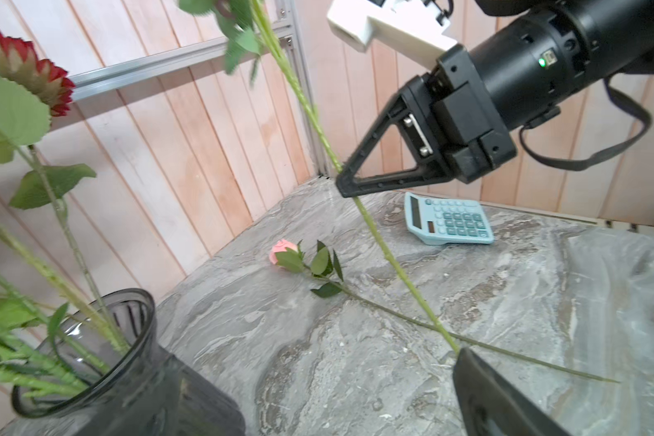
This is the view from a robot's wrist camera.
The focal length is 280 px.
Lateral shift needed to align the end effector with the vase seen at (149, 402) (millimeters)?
Looks like 46 millimeters to the left.

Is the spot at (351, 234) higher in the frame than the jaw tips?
Yes.

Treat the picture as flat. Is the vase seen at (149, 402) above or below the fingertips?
In the picture, the vase seen at (149, 402) is below the fingertips.

